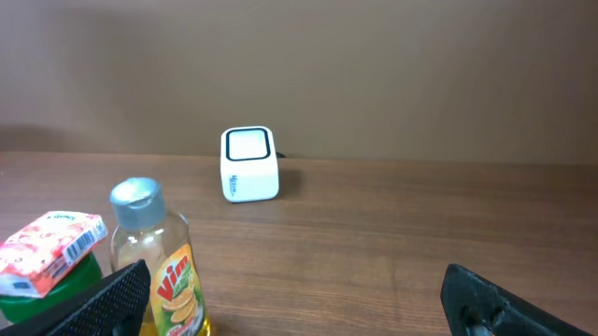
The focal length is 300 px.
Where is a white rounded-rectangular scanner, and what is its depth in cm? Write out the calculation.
Pixel: (248, 150)
Opposite edges: (221, 166), (277, 161)
Size in pixels = √((277 − 221)² + (166 − 161)²) = 56 px
True size ≈ 8.8 cm
Depth = focal length × true size ÷ size in pixels = 300 × 8.8 ÷ 56 = 47.1 cm
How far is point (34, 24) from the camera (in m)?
0.588
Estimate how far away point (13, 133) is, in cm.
70.8
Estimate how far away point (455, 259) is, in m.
0.361
